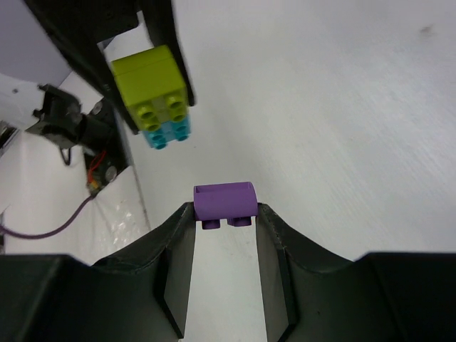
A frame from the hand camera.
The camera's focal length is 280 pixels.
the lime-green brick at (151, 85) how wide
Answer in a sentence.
From the image, the width of the lime-green brick at (151, 85) is estimated at 3.3 centimetres.
